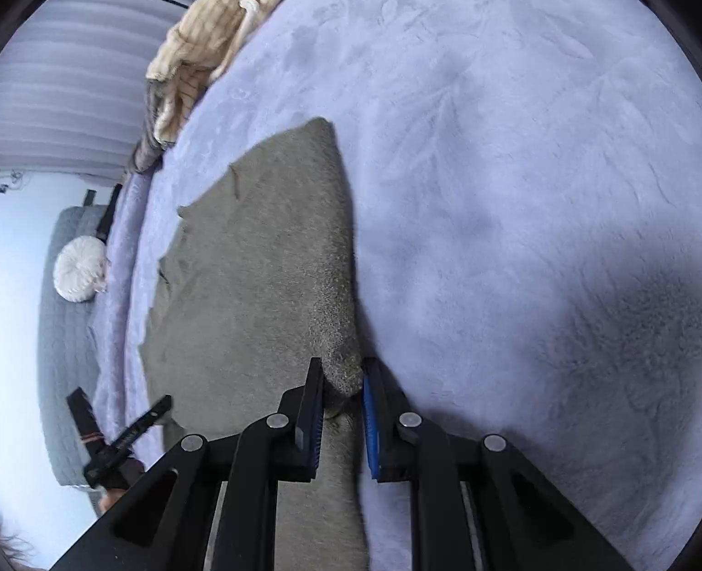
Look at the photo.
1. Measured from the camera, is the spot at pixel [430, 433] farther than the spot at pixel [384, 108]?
no
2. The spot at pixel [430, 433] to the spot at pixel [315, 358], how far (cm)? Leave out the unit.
6.2
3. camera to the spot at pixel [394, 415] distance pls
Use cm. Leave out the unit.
8.1
